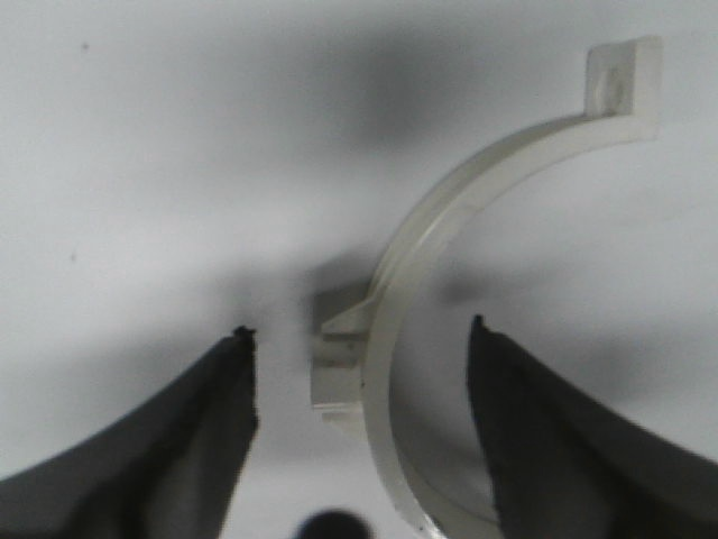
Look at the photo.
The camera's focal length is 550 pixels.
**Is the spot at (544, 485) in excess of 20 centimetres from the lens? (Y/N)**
N

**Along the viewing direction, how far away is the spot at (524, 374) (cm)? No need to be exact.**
10 centimetres

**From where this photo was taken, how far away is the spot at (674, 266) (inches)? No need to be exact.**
6 inches

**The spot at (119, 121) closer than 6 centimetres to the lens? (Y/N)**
N

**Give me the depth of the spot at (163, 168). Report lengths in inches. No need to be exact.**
5 inches

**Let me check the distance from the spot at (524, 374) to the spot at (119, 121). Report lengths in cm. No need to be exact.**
10 centimetres

